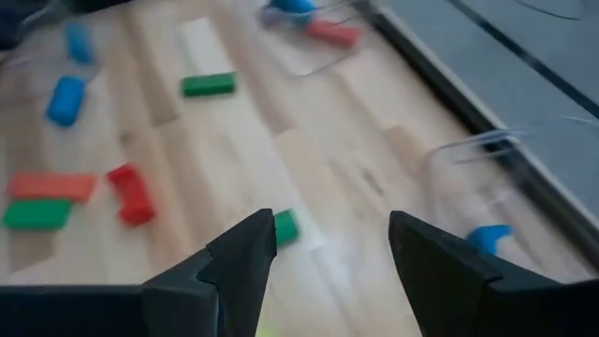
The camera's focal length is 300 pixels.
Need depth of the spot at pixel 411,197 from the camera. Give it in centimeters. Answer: Roughly 34.1 cm
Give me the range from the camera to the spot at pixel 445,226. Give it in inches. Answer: Roughly 12.8 in
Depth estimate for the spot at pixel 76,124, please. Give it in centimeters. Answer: Roughly 39.6 cm
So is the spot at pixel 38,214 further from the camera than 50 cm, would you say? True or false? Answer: False
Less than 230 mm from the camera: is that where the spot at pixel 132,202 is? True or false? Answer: False
